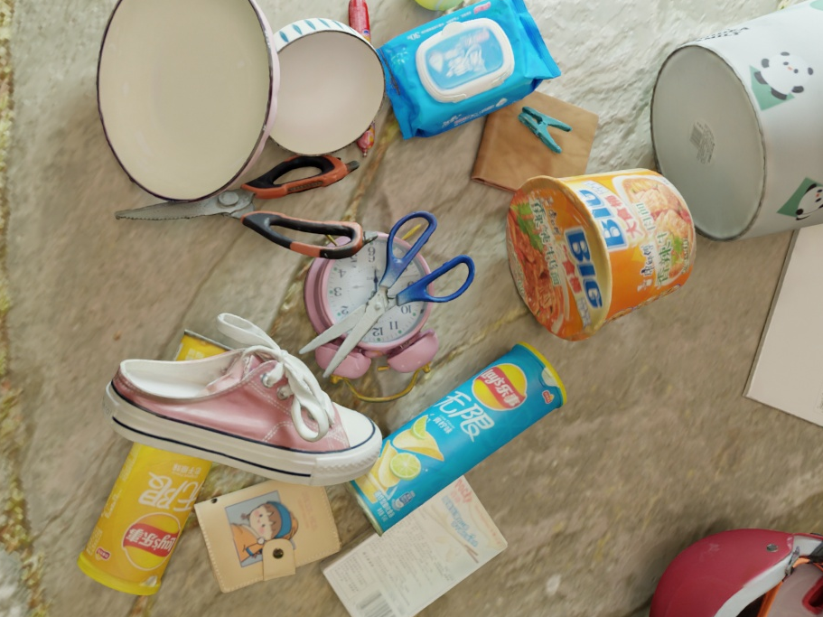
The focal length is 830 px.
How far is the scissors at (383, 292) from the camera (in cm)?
71.0
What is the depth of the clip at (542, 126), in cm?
78.5
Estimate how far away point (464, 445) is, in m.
0.715
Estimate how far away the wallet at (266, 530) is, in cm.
74.0
